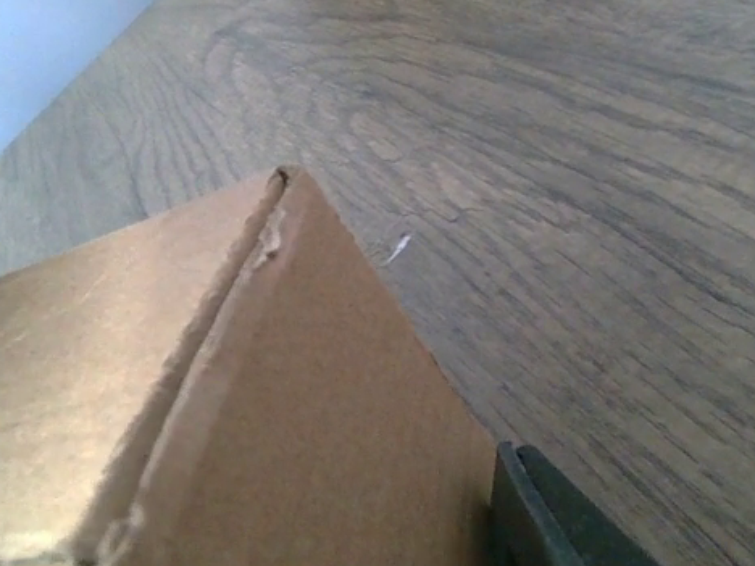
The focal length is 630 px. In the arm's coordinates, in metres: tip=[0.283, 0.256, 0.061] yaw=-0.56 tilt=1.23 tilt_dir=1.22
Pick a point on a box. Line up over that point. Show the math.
Box: at (186, 431)
Going straight down, the gripper lands at: (396, 481)
Gap right in the image ≈ 0.009 m (measured parallel to the ground, though from here the point appears left of the landing spot)
Gap up in the image ≈ -0.014 m (measured parallel to the ground, though from here the point appears above the landing spot)
Image right, in the arm's axes = (cos(yaw), sin(yaw)) = (cos(-0.56), sin(-0.56)) = (0.847, -0.531)
Image up, in the arm's axes = (-sin(yaw), cos(yaw)) = (0.531, 0.847)
Move = gap right · image right + gap up · image up = 0.009 · (0.847, -0.531) + (-0.014) · (0.531, 0.847) = (0.000, -0.017) m
Goal = tip + move = (0.283, 0.256) + (0.000, -0.017) = (0.283, 0.239) m
Distance to move = √(0.000² + (-0.017)²) = 0.017 m
Lined up before moving (within 0.02 m)? 0.017 < 0.02, so yes
